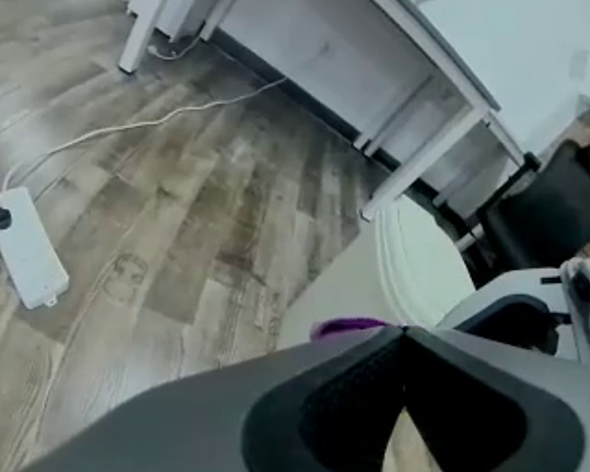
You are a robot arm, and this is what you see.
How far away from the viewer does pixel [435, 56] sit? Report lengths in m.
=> 0.705
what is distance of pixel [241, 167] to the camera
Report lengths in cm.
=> 97.2
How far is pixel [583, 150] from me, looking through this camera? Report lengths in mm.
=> 833
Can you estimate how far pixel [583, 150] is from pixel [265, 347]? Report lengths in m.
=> 1.576
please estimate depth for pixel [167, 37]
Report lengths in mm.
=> 1172
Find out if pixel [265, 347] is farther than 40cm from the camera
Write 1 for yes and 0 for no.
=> 1
